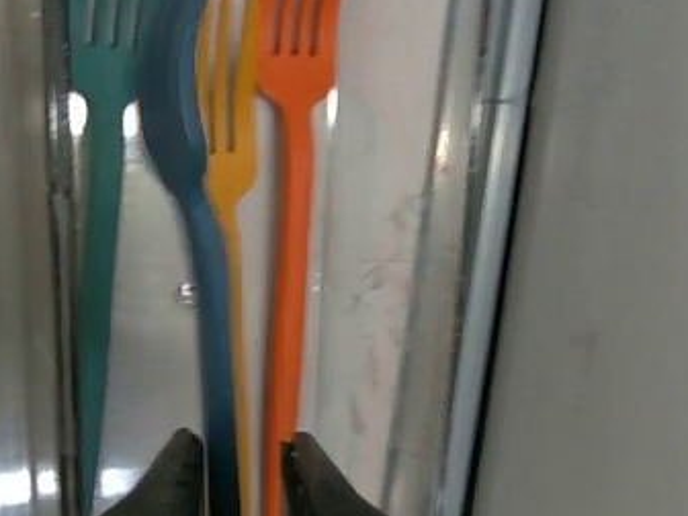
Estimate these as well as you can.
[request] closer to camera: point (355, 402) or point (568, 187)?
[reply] That would be point (355, 402).
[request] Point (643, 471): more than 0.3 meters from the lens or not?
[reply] No
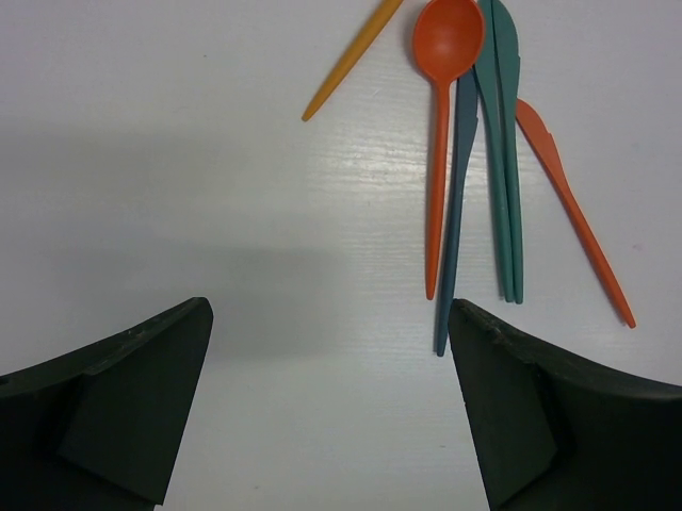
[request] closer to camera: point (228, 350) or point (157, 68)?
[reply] That would be point (157, 68).
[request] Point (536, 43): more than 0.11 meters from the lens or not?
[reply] Yes
